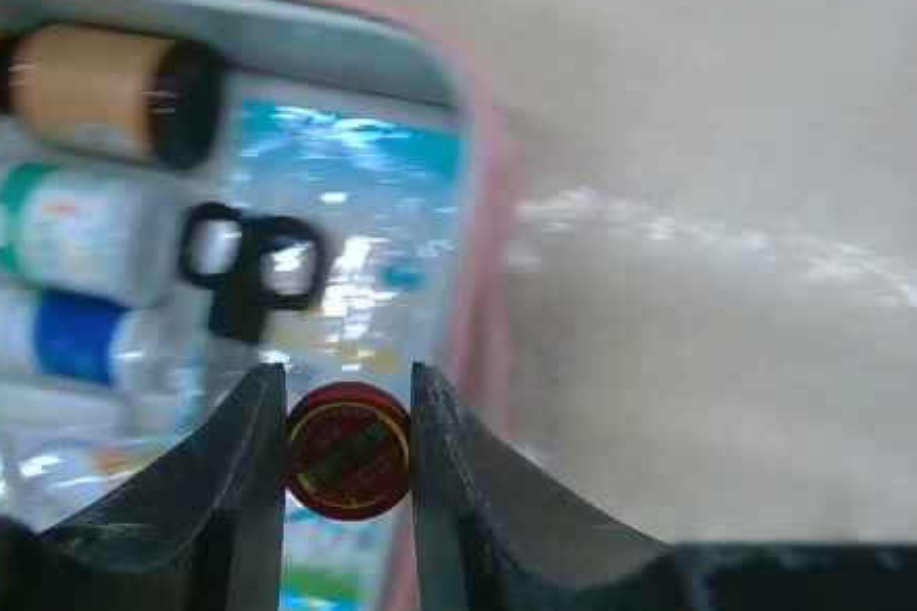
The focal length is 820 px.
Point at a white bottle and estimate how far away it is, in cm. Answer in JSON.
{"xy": [88, 232], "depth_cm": 27.5}
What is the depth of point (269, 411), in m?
0.119
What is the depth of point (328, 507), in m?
0.147
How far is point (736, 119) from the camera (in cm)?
27.3
